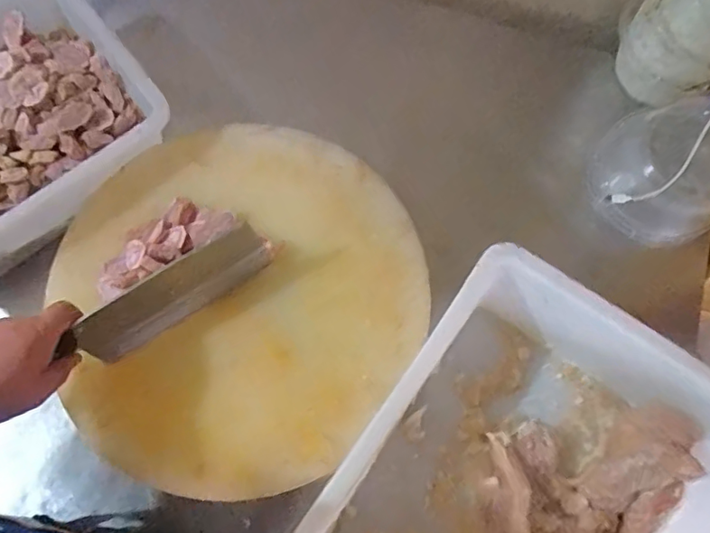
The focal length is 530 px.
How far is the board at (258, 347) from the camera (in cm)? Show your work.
Edges: (45, 302), (430, 302)
True span ~ 43.4 cm
Span in the image = 430 - 45 = 385 px
Depth = focal length * true span / span in the image = 530 * 43.4 / 385 = 59.7 cm
